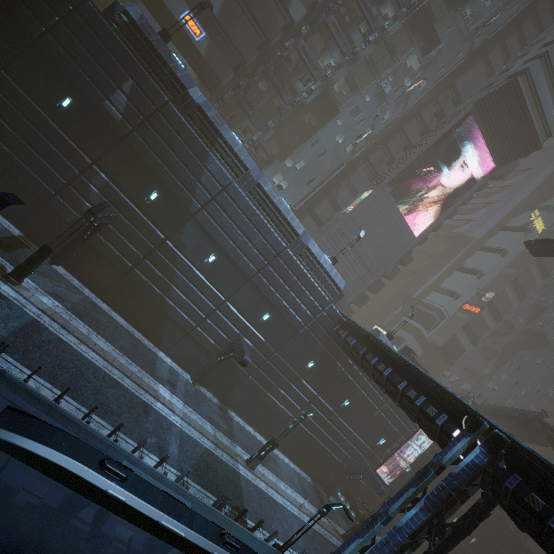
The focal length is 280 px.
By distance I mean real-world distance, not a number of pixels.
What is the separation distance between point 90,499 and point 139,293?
1690cm

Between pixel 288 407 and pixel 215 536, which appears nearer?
pixel 215 536

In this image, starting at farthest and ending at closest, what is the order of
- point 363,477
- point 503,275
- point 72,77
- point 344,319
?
point 503,275
point 363,477
point 344,319
point 72,77

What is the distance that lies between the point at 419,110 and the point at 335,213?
56.3 ft

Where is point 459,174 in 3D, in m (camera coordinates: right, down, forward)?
(30.52, -17.16, 47.71)

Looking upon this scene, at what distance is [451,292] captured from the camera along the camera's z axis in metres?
53.0

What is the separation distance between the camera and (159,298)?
64.8 ft

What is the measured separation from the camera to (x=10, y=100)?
15502 millimetres

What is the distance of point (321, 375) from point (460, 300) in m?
40.5

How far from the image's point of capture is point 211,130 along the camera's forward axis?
18.6 meters

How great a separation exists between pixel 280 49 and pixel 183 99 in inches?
658

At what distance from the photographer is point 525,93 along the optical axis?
32.7 meters

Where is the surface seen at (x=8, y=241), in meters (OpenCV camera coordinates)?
(-14.62, -1.95, 15.41)

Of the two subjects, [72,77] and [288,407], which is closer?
[72,77]

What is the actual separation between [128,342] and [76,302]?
150 inches

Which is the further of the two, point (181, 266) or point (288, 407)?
point (288, 407)

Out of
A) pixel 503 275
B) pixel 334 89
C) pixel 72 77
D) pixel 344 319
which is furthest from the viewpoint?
pixel 503 275

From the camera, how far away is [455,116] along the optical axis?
3509 centimetres

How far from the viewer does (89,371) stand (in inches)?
529

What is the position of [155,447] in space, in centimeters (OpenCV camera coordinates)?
(-573, 802, 1340)

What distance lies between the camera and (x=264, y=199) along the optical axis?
20.5m

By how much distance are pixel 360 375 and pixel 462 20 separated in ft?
139

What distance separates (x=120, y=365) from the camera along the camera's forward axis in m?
15.7
